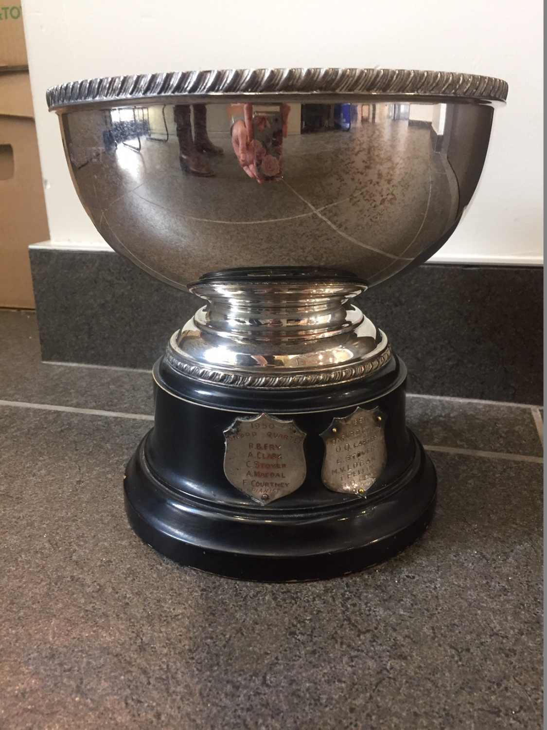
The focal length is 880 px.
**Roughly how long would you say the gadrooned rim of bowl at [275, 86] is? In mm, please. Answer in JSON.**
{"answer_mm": 206}

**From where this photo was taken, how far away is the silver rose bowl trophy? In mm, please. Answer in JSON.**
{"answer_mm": 496}

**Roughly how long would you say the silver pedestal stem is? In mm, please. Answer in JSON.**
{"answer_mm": 123}

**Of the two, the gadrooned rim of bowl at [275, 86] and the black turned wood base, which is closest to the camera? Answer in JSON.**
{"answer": "gadrooned rim of bowl"}

